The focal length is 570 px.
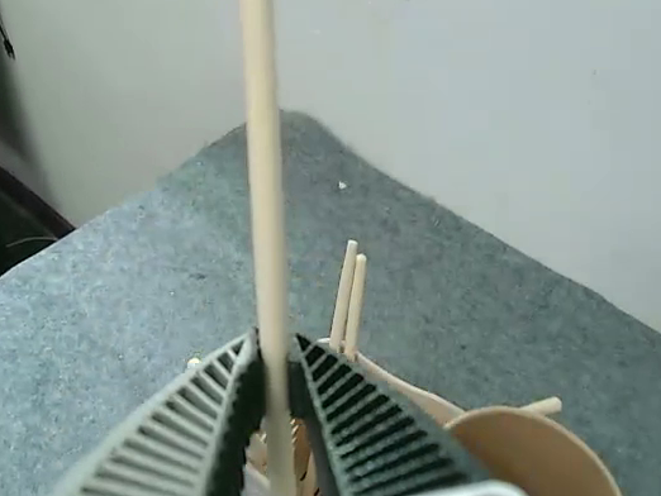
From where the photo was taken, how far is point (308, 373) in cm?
11.1

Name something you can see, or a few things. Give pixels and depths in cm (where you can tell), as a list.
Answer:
- chopstick (257,138)
- pale wall (529,100): 45.5 cm
- top cup (542,467)

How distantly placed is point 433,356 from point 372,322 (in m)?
0.056

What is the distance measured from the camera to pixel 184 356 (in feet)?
1.454

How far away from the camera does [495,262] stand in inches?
20.54

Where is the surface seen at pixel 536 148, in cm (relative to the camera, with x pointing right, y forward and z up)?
(16.9, 47.4, 8.2)

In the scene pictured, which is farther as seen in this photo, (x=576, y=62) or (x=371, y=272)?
(x=371, y=272)

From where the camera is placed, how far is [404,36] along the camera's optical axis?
0.492 meters

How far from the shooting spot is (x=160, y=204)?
1.734 feet

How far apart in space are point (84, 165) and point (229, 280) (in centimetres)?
71.6

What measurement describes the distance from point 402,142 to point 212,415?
1.608 feet

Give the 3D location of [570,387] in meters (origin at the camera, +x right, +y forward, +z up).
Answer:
(0.190, 0.455, -0.111)

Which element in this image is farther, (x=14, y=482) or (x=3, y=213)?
(x=3, y=213)

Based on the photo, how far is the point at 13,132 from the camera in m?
1.201

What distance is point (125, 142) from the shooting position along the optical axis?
91.4 cm

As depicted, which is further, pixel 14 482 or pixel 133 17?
pixel 133 17

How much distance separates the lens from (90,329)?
448 mm

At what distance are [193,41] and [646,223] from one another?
0.510 meters
